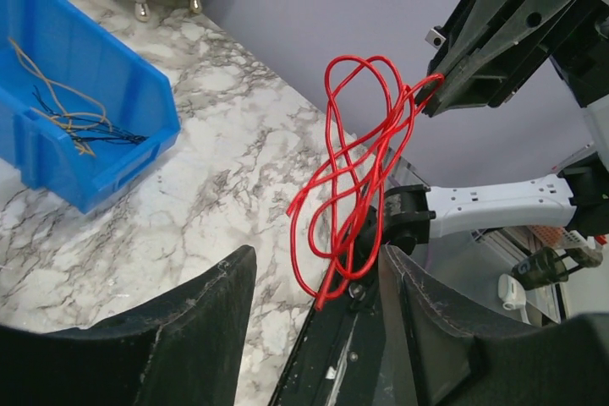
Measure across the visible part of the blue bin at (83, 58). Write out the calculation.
Physical size: about 17.1 cm
Edges: (6, 160), (105, 31)
Size in the image = sqrt((105 - 6)^2 + (160 - 31)^2) = 163 px
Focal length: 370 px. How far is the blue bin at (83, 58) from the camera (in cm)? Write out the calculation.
Depth = focal length * physical size / size in the image = 370 * 17.1 / 163 = 38.8 cm
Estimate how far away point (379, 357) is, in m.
0.524
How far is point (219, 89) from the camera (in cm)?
63.6
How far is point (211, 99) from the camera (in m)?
0.610
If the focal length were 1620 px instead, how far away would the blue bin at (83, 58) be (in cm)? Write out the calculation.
Depth = focal length * physical size / size in the image = 1620 * 17.1 / 163 = 170.0 cm
